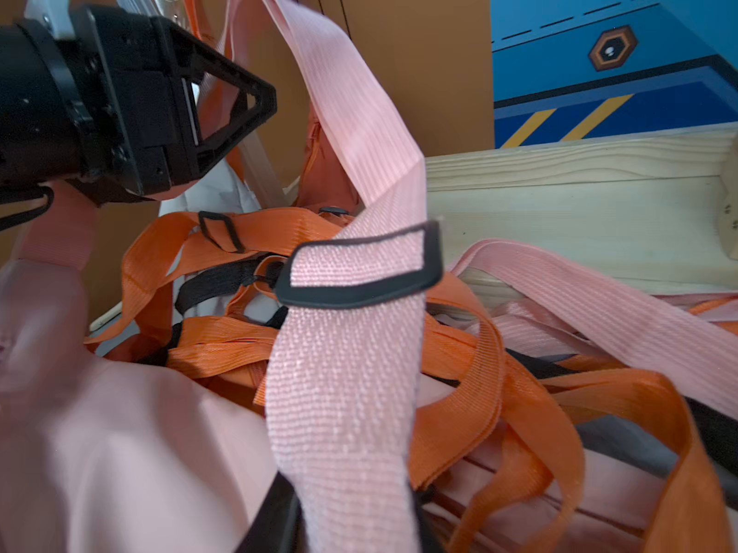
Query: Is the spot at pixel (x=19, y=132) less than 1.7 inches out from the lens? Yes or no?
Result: No
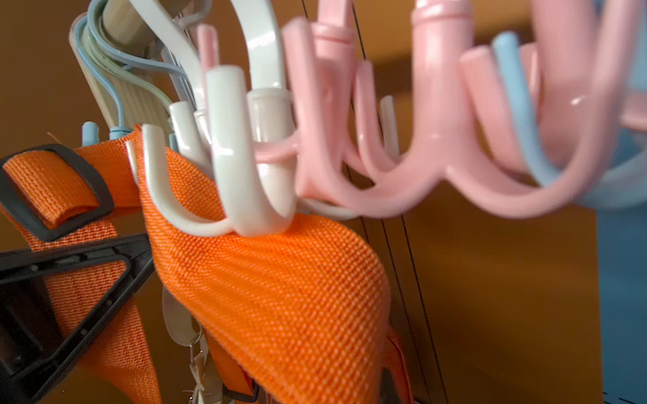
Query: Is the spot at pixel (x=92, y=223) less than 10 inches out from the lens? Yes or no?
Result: Yes
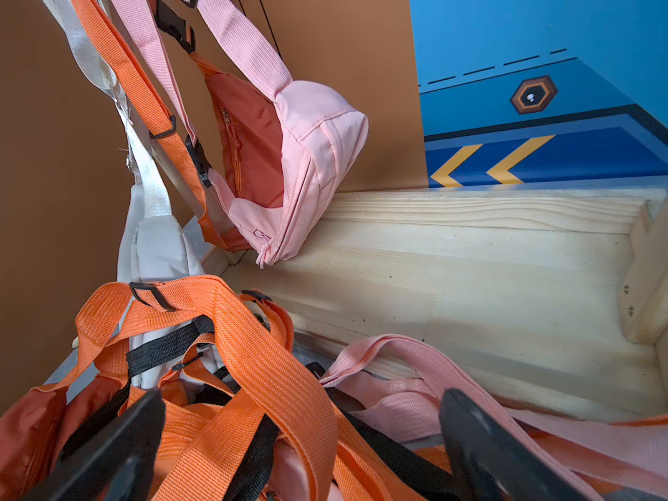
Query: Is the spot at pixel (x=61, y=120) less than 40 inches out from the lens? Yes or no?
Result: Yes
